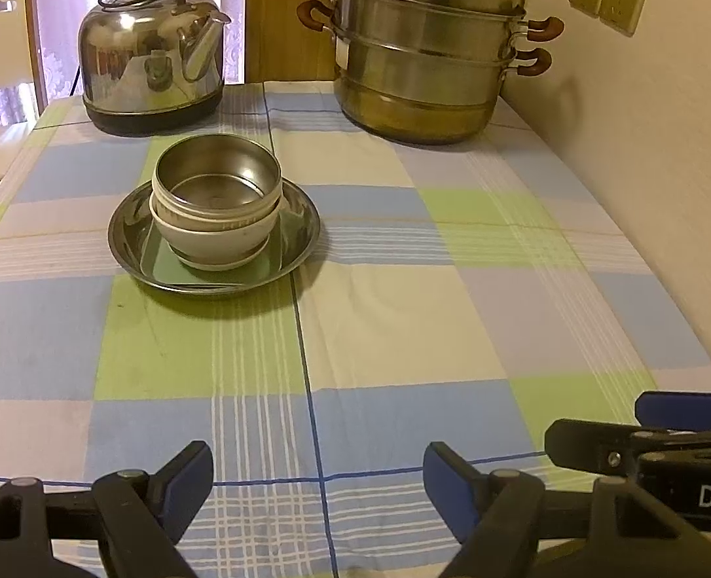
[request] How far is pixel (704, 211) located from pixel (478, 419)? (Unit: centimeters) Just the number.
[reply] 39.1
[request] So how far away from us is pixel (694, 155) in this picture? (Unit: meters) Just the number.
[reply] 0.474
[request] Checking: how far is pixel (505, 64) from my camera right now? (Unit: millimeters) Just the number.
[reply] 618
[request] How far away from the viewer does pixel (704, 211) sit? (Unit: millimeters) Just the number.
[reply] 470
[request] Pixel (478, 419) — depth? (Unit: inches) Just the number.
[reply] 14.7
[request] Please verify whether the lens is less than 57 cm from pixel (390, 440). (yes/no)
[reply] Yes.
